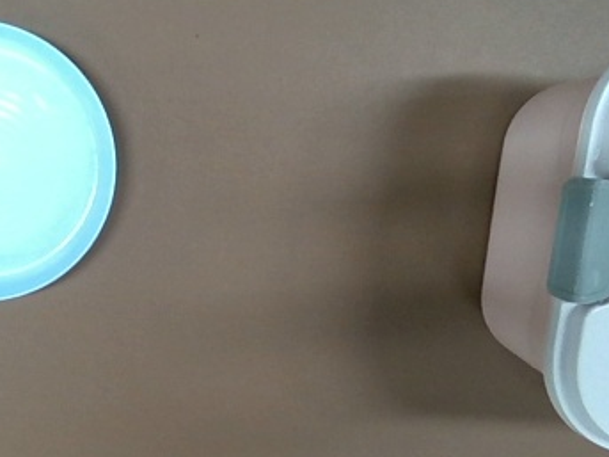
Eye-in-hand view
Along the viewing direction, how far away is the spot at (100,104)?
A. 29 centimetres
B. 45 centimetres
C. 105 centimetres
D. 68 centimetres
B.
What's the distance to the spot at (229,294) from the camera position?
A. 11 centimetres
B. 23 centimetres
C. 50 centimetres
C.
The spot at (267,392) closer than 100 centimetres to the lens?
A. Yes
B. No
A.
What distance is the spot at (268,440) from the camera at?
A. 26 centimetres
B. 52 centimetres
B.
Find the depth of the spot at (482,436).
A. 13 centimetres
B. 56 centimetres
C. 27 centimetres
D. 117 centimetres
B.
how far apart the spot at (501,153) and the spot at (100,104)
A. 113 centimetres
B. 57 centimetres
C. 29 centimetres
C.
